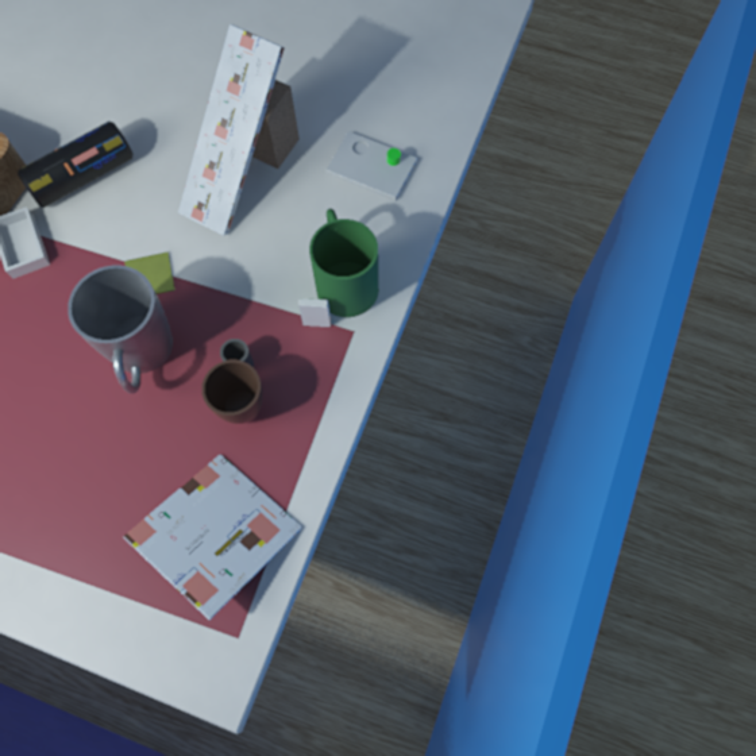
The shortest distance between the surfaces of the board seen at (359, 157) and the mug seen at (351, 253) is 87 mm.
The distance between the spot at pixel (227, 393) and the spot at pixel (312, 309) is 136 mm.
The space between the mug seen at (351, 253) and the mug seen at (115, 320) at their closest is 170 mm.
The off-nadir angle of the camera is 21°.
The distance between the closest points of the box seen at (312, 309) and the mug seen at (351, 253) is 8 mm.
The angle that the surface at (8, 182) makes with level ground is 90°.
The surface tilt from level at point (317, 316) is 90°.
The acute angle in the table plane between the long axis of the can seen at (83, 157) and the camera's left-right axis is 35°.
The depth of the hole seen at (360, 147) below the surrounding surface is 5 mm.
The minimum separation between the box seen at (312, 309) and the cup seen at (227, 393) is 91 mm.
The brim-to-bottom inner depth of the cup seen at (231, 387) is 63 mm.
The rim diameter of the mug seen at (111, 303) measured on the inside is 84 mm.
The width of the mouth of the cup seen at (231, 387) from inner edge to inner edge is 57 mm.
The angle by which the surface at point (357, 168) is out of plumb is 90°.
